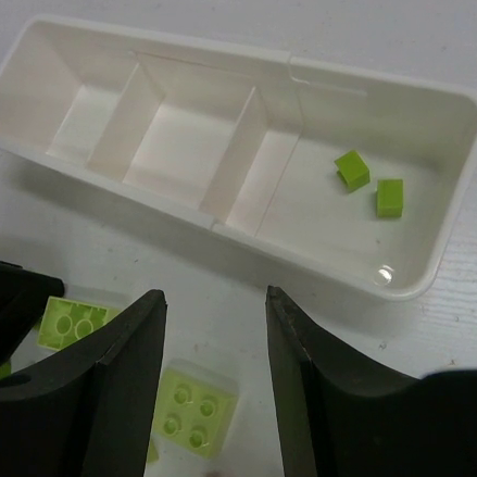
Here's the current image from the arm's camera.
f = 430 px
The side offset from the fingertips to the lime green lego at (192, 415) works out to 0.014 m left.
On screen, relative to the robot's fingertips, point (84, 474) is lower.
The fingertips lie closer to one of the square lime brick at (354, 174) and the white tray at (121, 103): the square lime brick.
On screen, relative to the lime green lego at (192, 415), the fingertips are higher.
